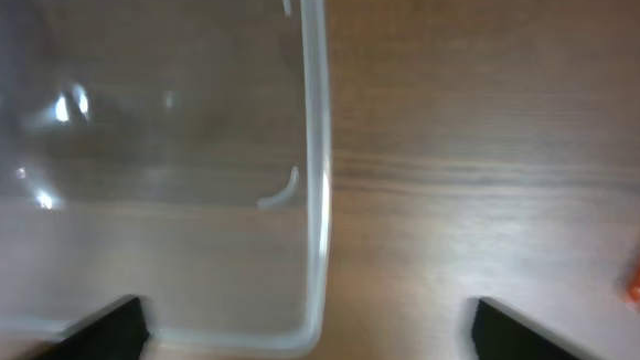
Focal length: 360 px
The distance from the camera to the surface at (505, 172) is 22.3 cm.
The z-distance from the camera to the surface at (632, 135) is 20.7 cm.
The estimated depth of the surface at (484, 266) from the camera is 25.7 cm.
Depth-wise, of the surface at (397, 122) and the surface at (456, 331), the nearer is the surface at (397, 122).
From where the picture was taken, the surface at (359, 136) is about 21.8 cm away.
The scene depth at the surface at (522, 288) is 26.4 cm.
Straight-line distance, the surface at (505, 172) to the surface at (522, 288): 9.9 cm.
The real-world distance between the surface at (632, 135) and the surface at (484, 266) is approximately 11.6 cm.
